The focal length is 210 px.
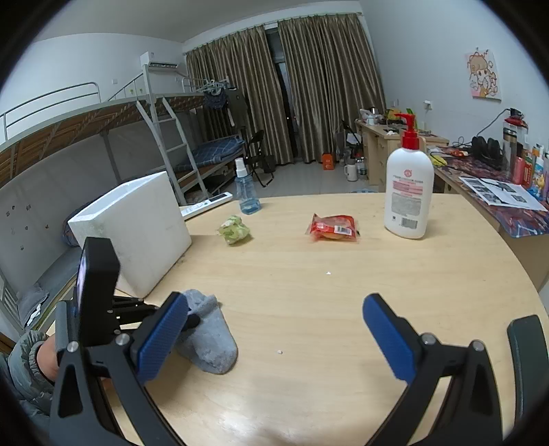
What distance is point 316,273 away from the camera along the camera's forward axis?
0.284 m

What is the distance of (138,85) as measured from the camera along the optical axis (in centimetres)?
201.9

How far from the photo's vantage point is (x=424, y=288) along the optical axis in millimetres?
215

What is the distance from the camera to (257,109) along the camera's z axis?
3.199m

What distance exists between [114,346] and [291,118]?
3936 mm

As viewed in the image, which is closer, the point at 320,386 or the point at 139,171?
the point at 320,386

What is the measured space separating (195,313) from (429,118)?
2165mm

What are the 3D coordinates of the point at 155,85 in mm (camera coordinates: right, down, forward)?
(-1928, -2384, 2350)

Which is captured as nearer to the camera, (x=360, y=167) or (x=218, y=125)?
(x=360, y=167)

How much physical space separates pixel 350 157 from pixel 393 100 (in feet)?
3.716

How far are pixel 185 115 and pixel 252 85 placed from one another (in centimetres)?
138.0

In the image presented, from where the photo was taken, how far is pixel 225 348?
0.653 feet

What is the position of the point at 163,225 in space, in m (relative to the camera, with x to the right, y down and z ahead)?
(-0.199, -0.015, 0.335)

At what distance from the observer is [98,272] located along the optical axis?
10.7 cm

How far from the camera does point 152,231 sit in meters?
0.312

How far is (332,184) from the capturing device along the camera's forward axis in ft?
8.316

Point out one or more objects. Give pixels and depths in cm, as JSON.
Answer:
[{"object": "blue spray bottle", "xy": [247, 192], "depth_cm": 46.4}, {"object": "white pump bottle", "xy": [408, 192], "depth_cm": 26.3}, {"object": "red snack packet", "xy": [332, 228], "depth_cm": 33.3}, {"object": "green wrapped packet", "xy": [235, 231], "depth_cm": 36.6}]

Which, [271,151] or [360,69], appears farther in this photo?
[271,151]
